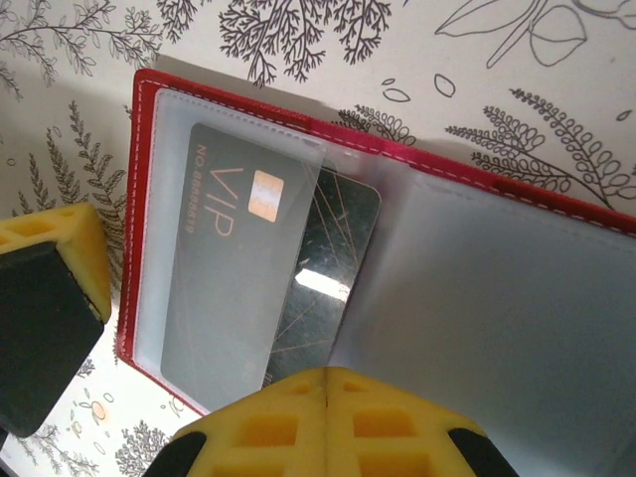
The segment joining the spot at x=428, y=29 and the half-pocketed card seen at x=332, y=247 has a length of 5.1 cm.
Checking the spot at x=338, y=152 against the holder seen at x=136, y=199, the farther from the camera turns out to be the holder seen at x=136, y=199.
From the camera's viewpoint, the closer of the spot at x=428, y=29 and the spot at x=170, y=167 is the spot at x=428, y=29.
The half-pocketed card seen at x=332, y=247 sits 9.2 cm from the camera.
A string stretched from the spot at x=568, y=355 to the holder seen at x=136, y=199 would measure 12.2 cm.
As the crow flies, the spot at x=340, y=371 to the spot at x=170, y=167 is 7.4 cm.
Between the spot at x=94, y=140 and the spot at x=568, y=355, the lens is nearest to the spot at x=568, y=355.
